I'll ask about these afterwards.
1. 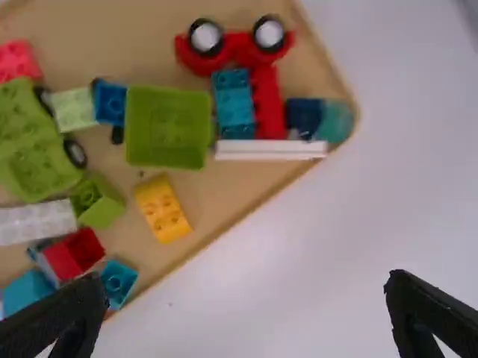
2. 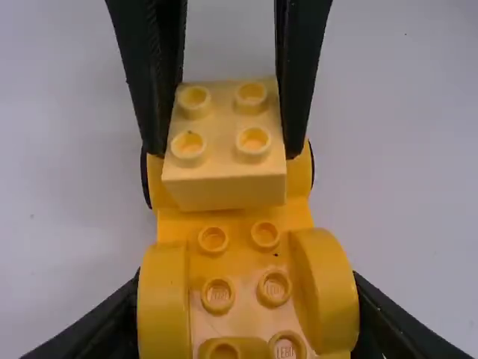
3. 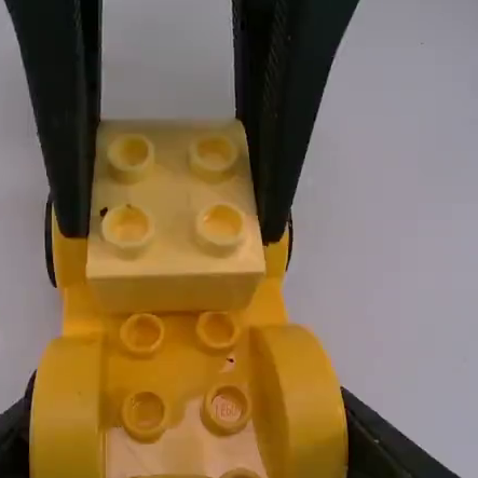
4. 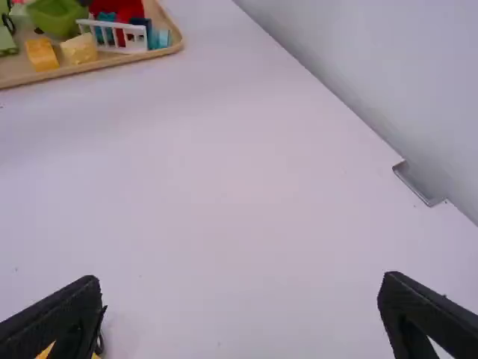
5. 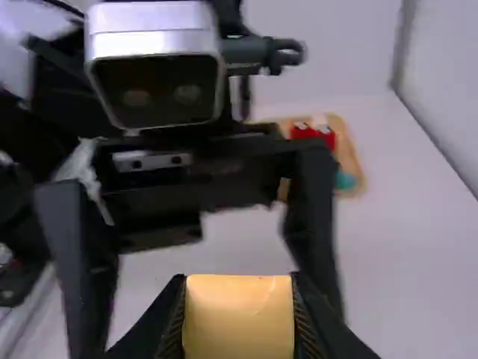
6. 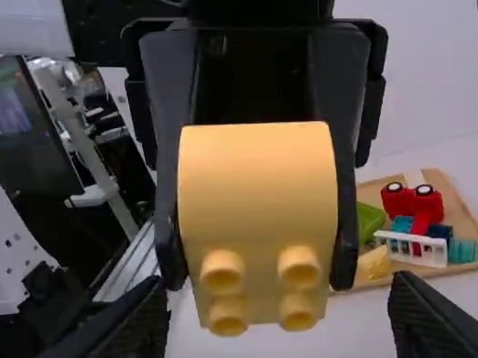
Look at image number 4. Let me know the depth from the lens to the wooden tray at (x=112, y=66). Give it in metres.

0.438 m.

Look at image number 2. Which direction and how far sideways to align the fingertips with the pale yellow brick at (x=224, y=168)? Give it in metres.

Left: 0.006 m.

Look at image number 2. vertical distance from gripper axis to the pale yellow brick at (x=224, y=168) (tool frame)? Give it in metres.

Up: 0.042 m.

